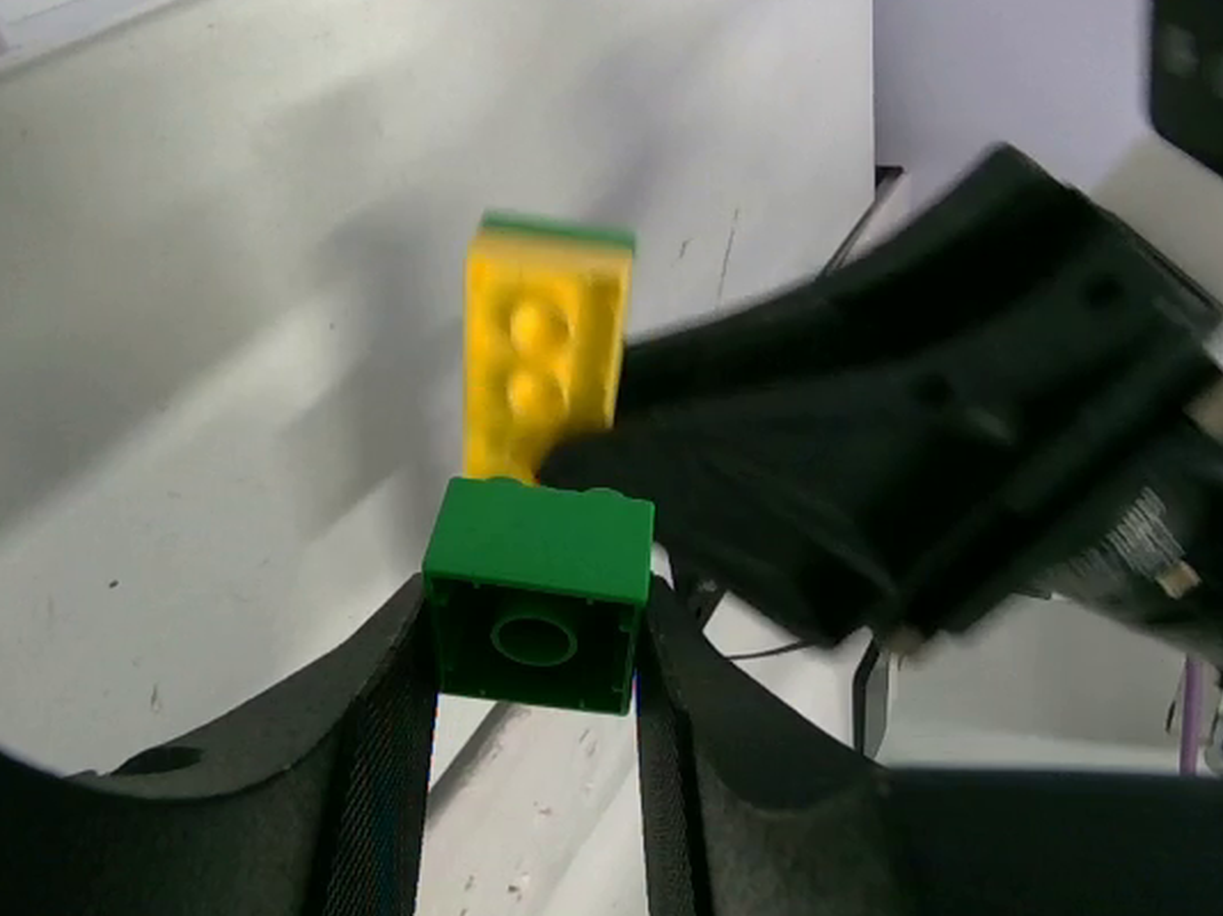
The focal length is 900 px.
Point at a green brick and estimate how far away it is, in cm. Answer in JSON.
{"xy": [534, 569], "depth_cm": 12.1}
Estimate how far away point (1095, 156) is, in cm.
55.9
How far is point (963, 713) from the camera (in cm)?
111.1
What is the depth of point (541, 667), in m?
0.136
